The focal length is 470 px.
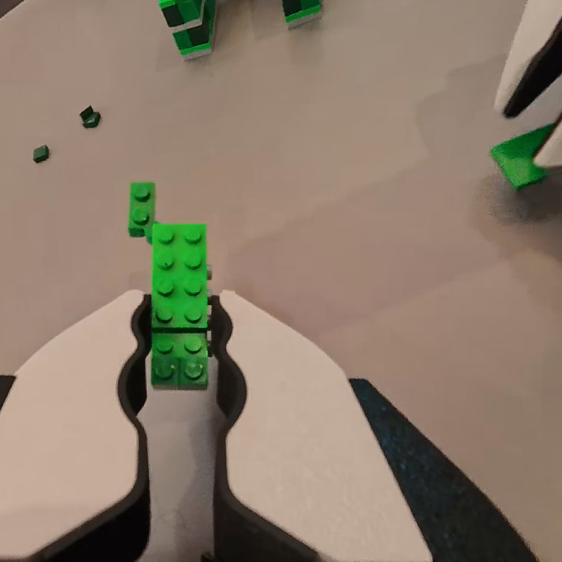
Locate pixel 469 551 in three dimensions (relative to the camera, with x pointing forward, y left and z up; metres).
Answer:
(0.068, -0.024, -0.037)

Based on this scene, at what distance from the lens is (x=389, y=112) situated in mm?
205

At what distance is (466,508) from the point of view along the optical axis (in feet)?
0.245

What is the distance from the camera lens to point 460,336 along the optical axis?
0.153m

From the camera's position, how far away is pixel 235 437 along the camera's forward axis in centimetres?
7.9

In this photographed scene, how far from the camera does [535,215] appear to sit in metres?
0.170

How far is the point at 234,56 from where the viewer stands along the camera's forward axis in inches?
9.71

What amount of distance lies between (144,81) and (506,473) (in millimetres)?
236

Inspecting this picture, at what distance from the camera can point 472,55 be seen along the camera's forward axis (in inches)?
8.32

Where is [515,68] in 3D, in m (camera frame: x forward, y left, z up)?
(0.156, -0.060, 0.057)

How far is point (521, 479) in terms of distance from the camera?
13.1cm

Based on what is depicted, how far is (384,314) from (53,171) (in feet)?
0.588

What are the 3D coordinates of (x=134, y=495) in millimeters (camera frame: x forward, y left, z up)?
(65, 22, -32)

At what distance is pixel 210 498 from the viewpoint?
0.138 m
